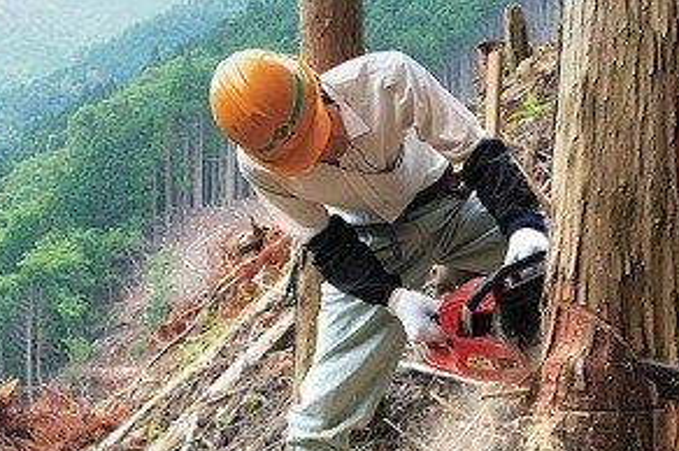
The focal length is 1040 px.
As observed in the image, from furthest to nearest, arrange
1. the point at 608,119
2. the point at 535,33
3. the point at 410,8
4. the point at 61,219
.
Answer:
1. the point at 61,219
2. the point at 410,8
3. the point at 535,33
4. the point at 608,119

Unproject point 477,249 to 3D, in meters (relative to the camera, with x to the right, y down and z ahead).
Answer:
(0.44, 0.08, 3.32)

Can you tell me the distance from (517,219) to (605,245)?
96 centimetres

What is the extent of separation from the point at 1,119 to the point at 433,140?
51.0m

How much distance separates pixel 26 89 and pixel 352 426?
54661 mm

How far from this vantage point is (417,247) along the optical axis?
331 cm

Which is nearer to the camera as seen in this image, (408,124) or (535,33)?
(408,124)

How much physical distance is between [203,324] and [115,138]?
62.0ft

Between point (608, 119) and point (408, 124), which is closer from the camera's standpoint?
point (608, 119)

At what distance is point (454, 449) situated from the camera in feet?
11.6

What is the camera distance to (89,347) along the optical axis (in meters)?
17.7

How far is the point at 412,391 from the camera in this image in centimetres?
394

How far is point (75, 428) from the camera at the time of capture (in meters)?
6.38

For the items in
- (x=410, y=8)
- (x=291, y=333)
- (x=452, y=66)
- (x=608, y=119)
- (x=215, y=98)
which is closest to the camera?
(x=608, y=119)

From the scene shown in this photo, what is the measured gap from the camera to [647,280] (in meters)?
1.91

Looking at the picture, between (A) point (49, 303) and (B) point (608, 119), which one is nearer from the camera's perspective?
(B) point (608, 119)

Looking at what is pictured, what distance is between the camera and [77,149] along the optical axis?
1109 inches

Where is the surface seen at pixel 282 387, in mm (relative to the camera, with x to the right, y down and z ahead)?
(-260, 733, 4692)

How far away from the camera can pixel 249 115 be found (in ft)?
8.95

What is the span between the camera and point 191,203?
20258mm

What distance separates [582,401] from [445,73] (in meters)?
12.3

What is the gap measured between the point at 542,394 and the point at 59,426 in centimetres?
504

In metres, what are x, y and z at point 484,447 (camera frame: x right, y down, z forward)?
(0.48, 0.74, 3.45)
